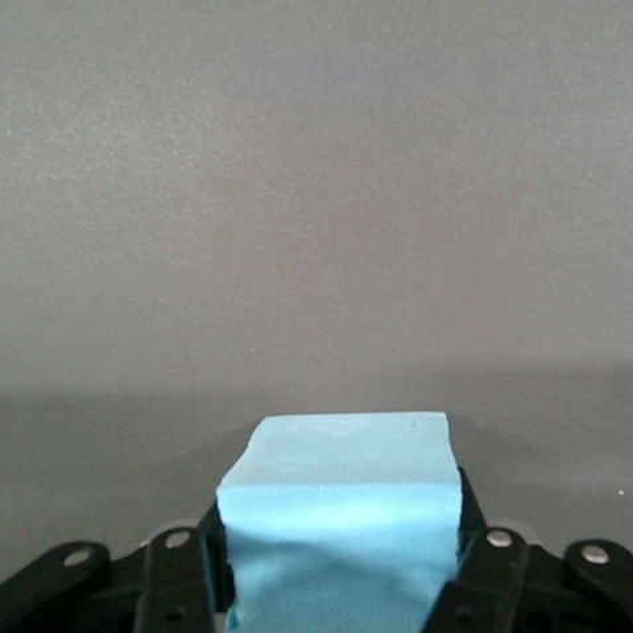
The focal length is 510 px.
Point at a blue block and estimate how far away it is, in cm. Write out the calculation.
Pixel: (339, 507)
Opposite edges: (223, 522), (458, 522)
Apparent span = 458 − 223 = 235 px
Physical span ≈ 5.7 cm
Distance from the camera = focal length × physical span ÷ apparent span = 510 × 5.7 ÷ 235 = 12.4 cm
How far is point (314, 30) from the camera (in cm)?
15.9
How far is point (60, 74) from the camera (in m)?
0.159
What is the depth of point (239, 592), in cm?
12.4
